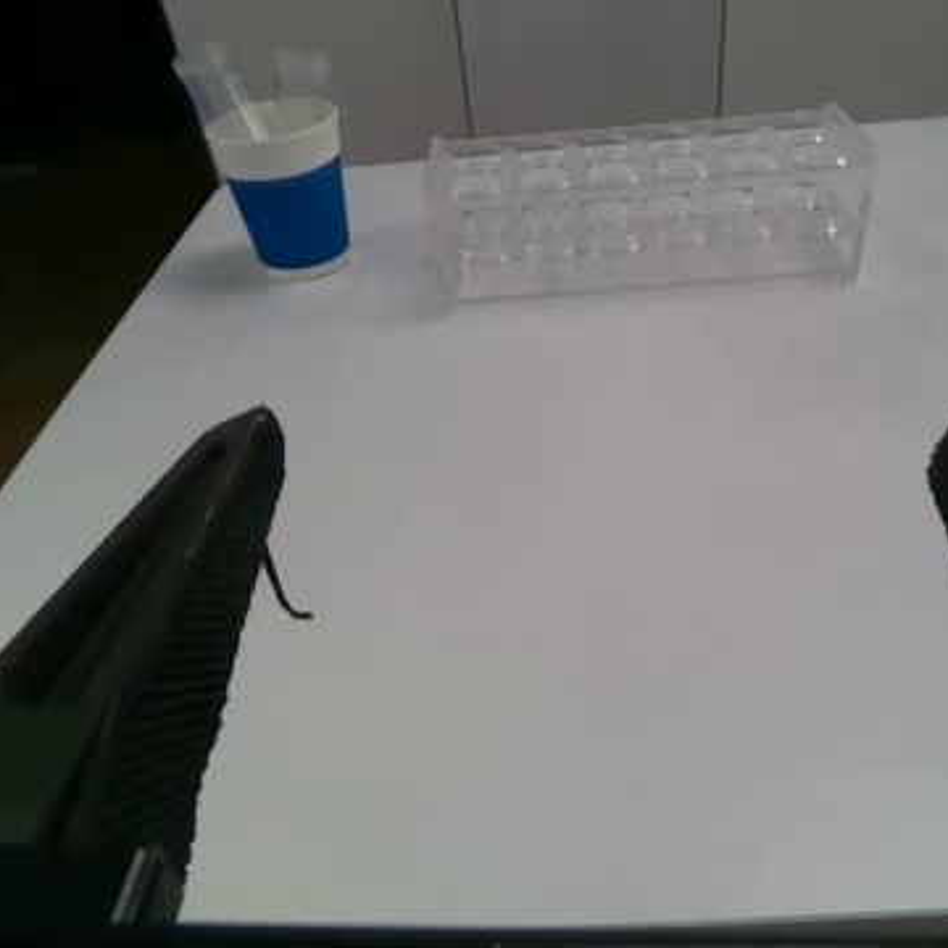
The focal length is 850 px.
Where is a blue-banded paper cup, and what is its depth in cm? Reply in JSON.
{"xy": [283, 169], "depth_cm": 48.8}
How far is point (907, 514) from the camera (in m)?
0.340
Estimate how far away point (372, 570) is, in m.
0.342
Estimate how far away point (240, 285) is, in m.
0.542
